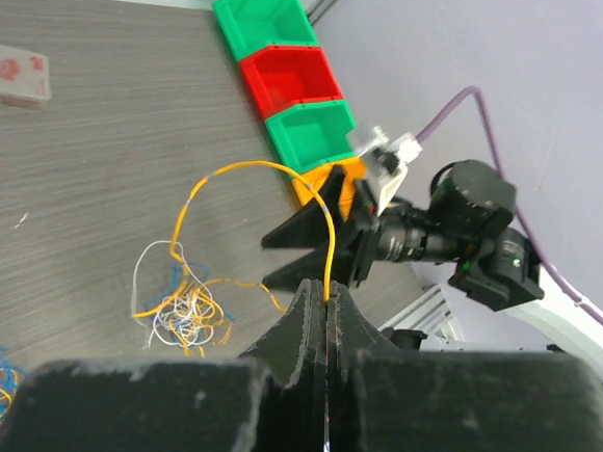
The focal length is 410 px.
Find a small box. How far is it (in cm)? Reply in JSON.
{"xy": [24, 70], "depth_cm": 52.0}
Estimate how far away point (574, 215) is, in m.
0.75
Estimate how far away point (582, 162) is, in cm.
72.0
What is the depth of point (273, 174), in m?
0.77
